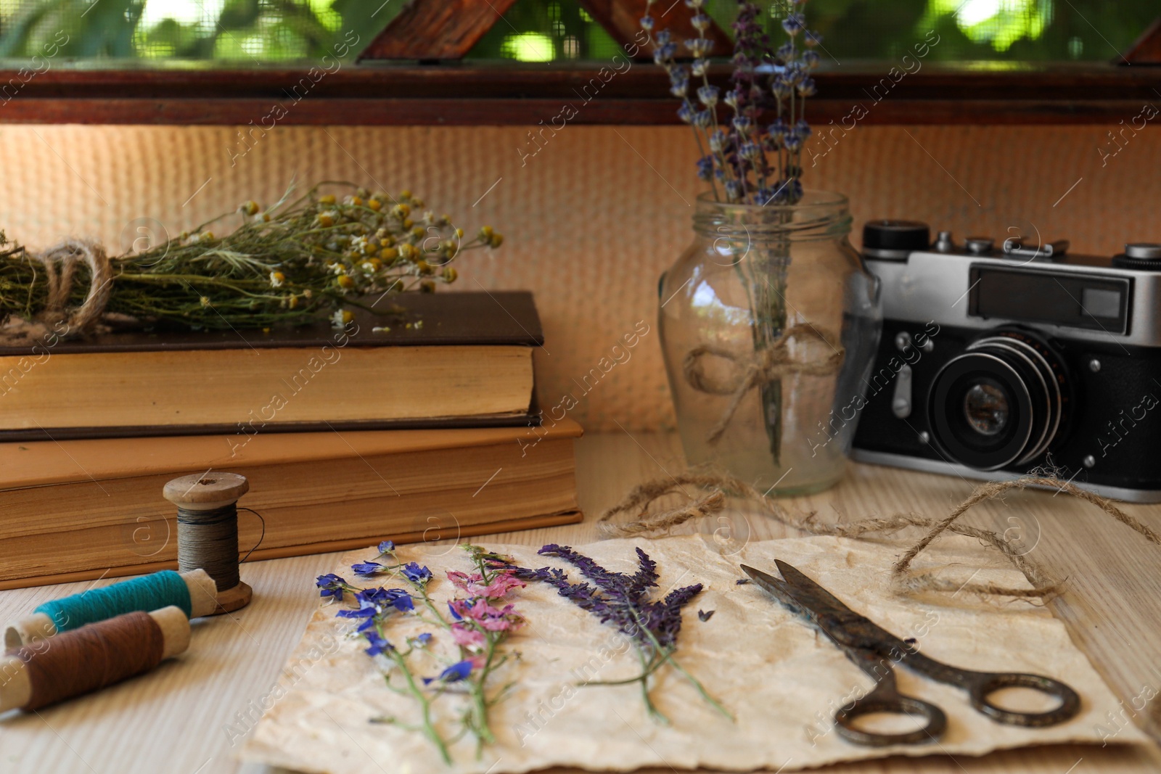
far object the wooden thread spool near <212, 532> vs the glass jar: glass jar
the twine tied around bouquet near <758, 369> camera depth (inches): 21
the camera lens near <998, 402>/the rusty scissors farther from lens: camera lens
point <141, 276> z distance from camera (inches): 20
